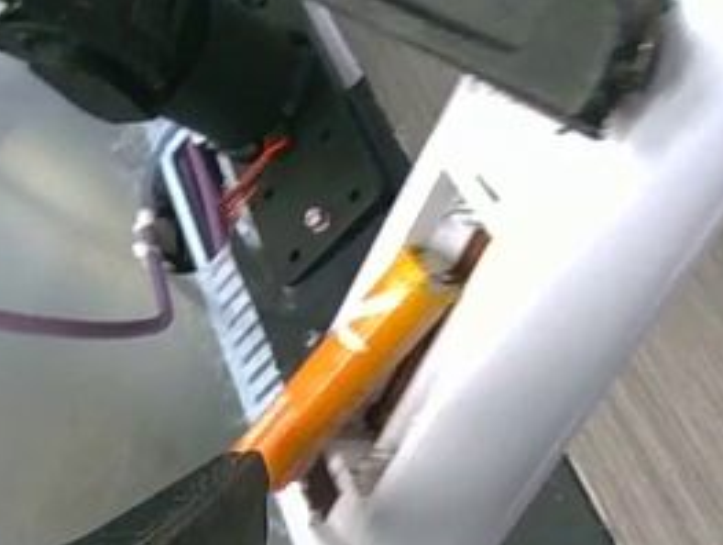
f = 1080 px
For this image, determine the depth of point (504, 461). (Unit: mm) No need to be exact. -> 138 mm
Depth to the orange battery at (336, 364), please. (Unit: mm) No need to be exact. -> 152 mm
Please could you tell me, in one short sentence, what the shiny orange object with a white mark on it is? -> It looks like a cylindrical battery.
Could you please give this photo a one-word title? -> Robotics
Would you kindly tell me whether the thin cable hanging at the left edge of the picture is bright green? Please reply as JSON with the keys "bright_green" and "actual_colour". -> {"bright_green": false, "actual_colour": "dull purple"}
